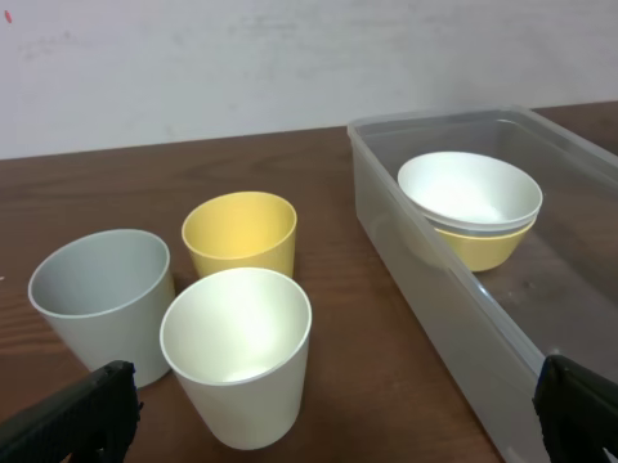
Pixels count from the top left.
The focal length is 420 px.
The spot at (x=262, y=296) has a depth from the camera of 247 millimetres.
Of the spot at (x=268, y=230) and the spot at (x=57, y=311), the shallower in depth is the spot at (x=57, y=311).
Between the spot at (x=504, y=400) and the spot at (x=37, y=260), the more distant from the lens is the spot at (x=37, y=260).
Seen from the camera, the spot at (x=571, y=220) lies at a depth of 358 millimetres.
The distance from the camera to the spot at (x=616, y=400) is 63 millimetres.
